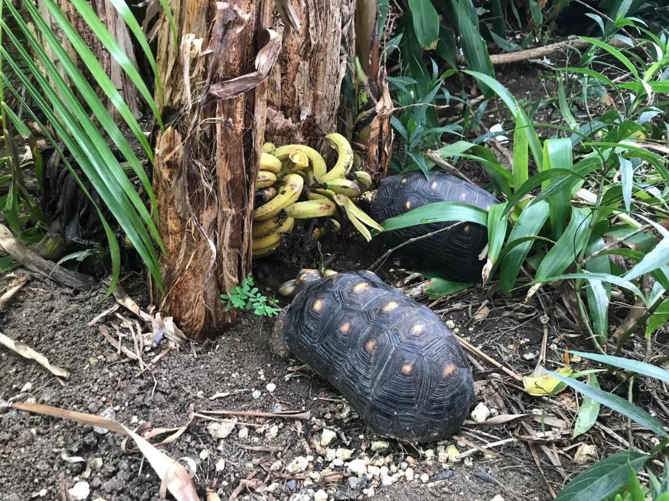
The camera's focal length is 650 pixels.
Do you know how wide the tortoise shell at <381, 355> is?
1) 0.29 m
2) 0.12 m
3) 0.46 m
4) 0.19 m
4
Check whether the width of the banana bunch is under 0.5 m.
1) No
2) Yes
2
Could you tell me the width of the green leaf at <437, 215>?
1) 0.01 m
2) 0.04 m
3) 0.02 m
2
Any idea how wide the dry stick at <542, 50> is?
0.03 m
